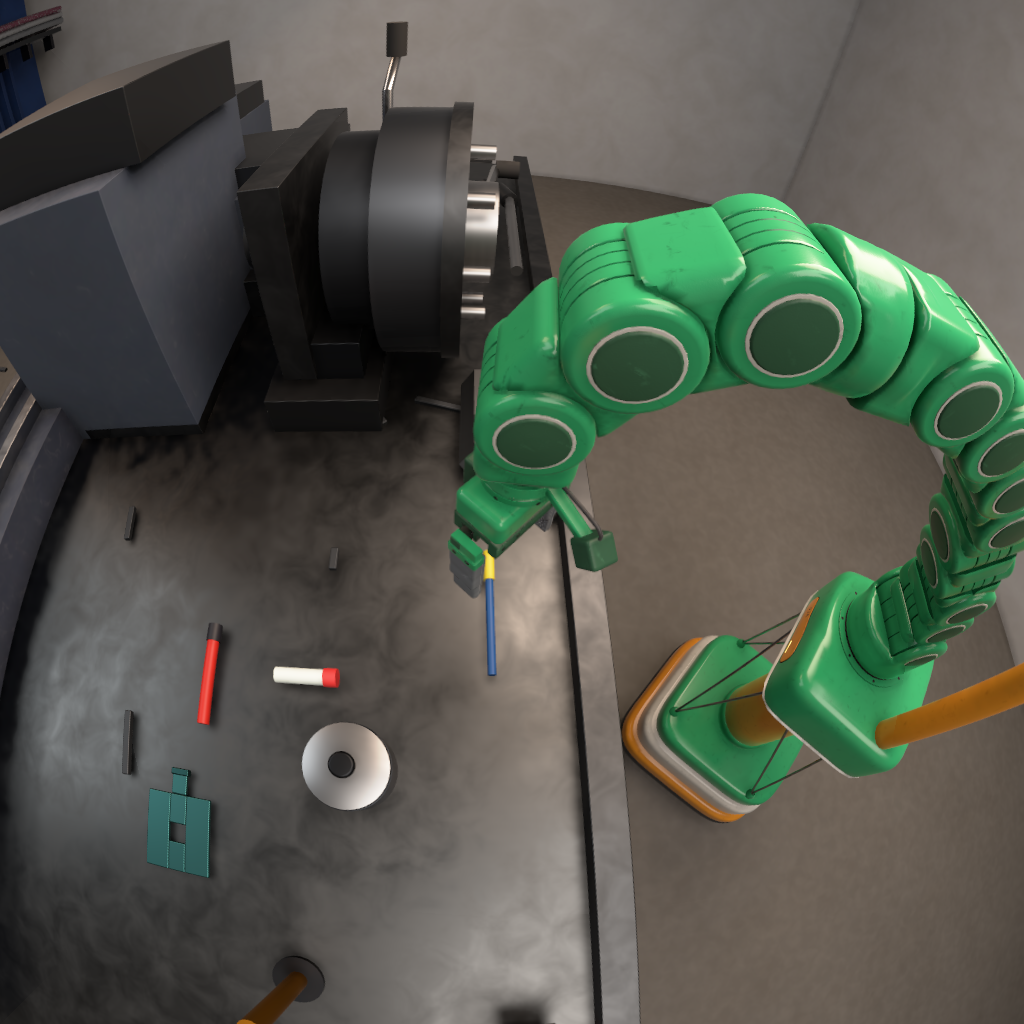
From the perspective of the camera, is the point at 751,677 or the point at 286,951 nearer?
the point at 286,951

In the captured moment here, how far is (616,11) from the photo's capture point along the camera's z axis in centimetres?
231.1

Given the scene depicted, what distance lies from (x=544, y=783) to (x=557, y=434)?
502 mm

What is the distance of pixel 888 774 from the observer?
1.391 m

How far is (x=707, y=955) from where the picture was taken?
3.506ft

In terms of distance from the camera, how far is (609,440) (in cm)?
205.6

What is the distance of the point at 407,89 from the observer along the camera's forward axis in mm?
2816

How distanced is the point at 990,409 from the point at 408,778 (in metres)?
0.695

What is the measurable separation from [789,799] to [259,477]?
1.774 meters

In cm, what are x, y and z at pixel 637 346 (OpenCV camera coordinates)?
(5.9, -7.8, 22.8)

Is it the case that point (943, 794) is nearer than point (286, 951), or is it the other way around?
point (286, 951)

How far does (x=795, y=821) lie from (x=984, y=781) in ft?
3.773

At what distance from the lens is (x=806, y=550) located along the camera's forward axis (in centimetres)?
187.8

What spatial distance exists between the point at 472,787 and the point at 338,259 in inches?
29.18

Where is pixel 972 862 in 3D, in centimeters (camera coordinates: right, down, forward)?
(192.5, 146.5, 115.7)

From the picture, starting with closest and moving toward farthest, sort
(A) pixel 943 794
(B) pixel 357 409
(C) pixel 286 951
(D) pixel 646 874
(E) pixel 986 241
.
1. (C) pixel 286 951
2. (B) pixel 357 409
3. (D) pixel 646 874
4. (A) pixel 943 794
5. (E) pixel 986 241

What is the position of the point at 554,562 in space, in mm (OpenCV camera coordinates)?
(64, 76, 772)

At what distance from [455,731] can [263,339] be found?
34.41 inches

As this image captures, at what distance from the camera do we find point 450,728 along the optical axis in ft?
2.056

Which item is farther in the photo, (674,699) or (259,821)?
(674,699)

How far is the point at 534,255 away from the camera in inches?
45.75

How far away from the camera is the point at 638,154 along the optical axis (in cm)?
334.1

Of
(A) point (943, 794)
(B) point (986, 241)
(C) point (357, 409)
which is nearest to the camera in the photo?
(C) point (357, 409)
